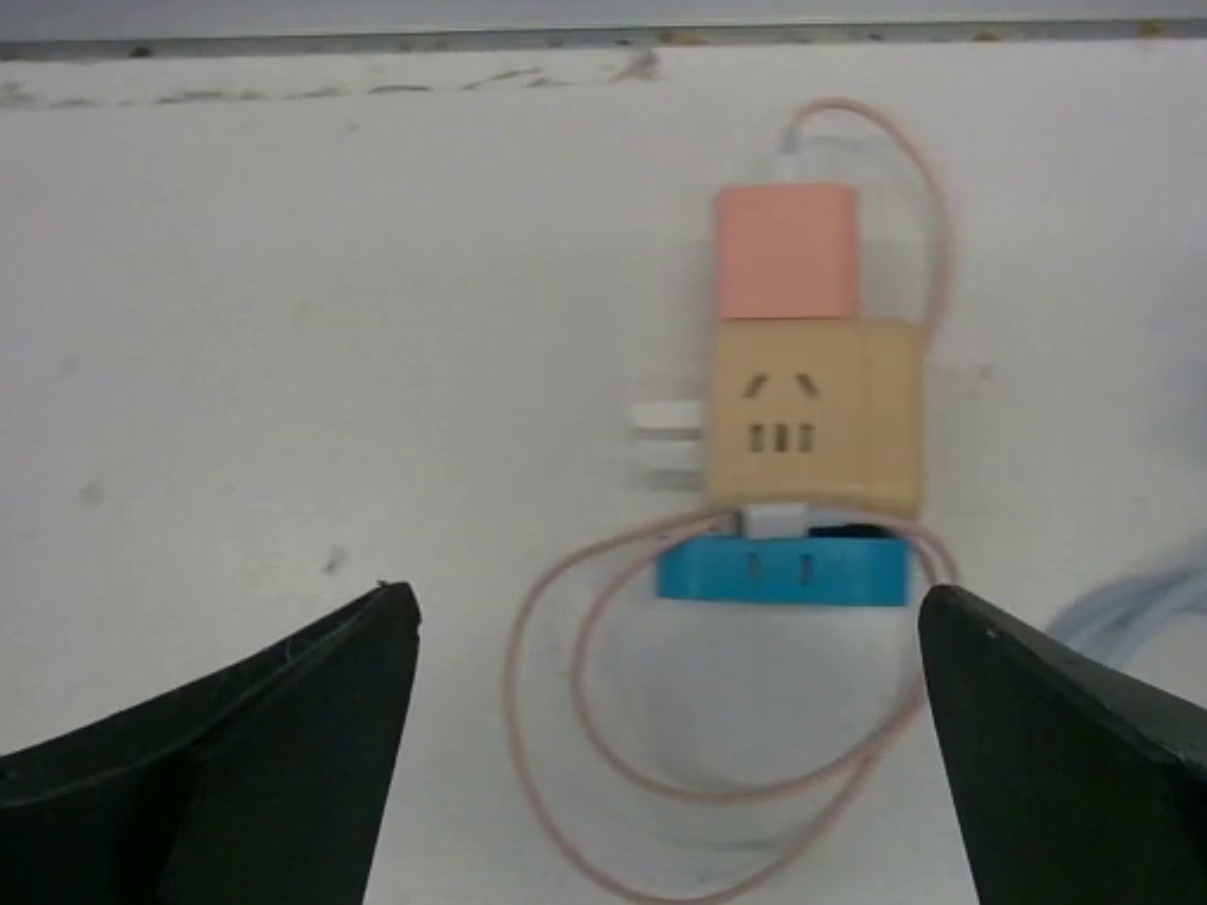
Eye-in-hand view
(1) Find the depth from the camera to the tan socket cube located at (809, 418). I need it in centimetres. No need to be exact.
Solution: 24
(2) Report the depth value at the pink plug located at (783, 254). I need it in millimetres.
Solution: 256
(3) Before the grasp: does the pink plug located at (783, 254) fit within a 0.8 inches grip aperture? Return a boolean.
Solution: False
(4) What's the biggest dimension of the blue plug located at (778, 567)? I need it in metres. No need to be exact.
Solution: 0.06
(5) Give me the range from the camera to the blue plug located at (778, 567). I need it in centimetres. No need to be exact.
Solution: 23
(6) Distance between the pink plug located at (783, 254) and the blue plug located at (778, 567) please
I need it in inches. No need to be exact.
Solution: 4
